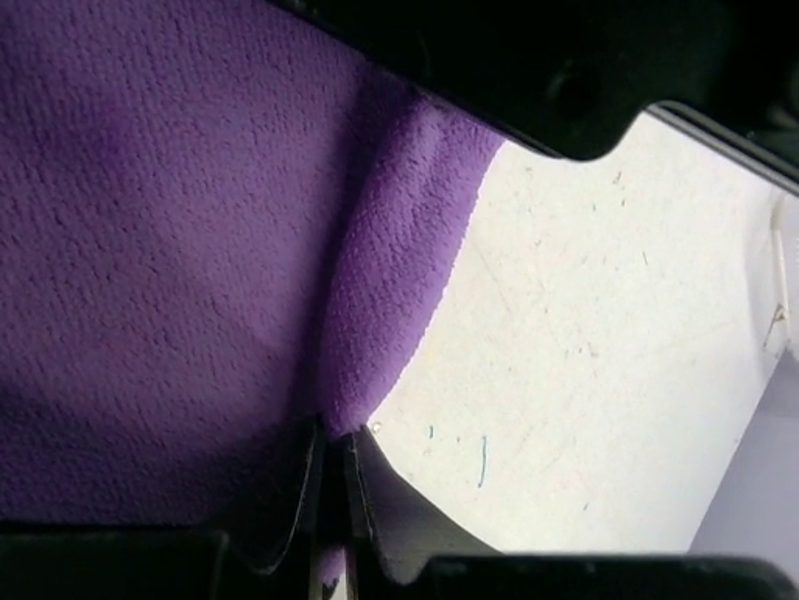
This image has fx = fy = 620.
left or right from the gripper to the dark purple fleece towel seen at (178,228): left
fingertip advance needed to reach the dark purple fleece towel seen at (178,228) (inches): 1
